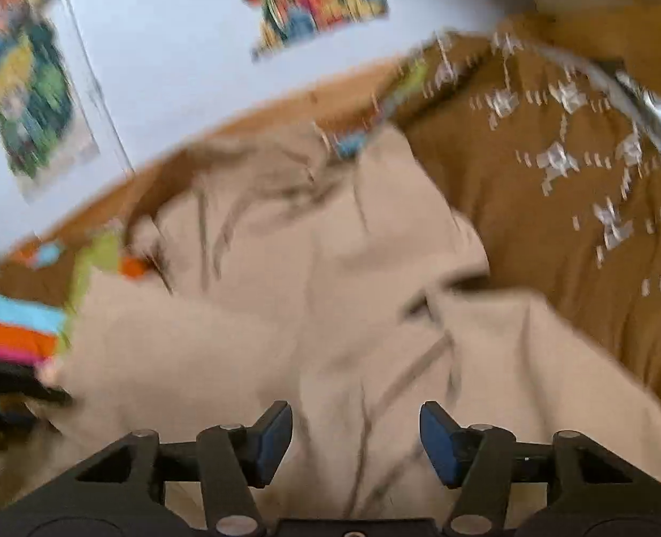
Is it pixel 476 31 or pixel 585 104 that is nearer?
pixel 585 104

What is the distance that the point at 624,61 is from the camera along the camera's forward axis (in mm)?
307

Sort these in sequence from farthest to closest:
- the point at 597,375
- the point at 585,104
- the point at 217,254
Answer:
the point at 217,254 → the point at 585,104 → the point at 597,375

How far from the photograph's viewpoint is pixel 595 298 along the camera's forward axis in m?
0.186

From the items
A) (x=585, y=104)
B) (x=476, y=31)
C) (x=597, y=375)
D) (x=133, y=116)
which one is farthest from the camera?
(x=133, y=116)

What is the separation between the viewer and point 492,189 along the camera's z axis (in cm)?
31.4

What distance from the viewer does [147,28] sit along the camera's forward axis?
582 mm

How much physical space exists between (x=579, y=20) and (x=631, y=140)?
10.54 inches

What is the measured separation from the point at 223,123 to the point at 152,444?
1.960 feet

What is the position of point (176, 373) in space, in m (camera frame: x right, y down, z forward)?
(-0.134, 0.087, 0.319)

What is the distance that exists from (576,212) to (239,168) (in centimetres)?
44.1

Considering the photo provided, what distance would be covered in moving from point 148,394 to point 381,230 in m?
0.248

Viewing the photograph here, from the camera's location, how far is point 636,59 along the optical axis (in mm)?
286

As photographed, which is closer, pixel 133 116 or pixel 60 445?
pixel 60 445

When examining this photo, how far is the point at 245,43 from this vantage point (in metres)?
0.598

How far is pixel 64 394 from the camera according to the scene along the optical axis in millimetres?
342

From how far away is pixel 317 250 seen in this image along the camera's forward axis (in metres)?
0.343

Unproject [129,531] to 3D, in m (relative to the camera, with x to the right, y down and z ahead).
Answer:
(-0.032, 0.039, 0.046)

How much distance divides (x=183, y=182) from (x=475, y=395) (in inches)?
20.37

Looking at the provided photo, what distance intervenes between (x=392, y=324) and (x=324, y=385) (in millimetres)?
58

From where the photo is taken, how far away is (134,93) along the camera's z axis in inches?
25.06

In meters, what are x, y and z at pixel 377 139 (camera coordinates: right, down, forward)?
(0.046, -0.131, 0.388)

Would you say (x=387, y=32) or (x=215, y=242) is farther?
(x=387, y=32)
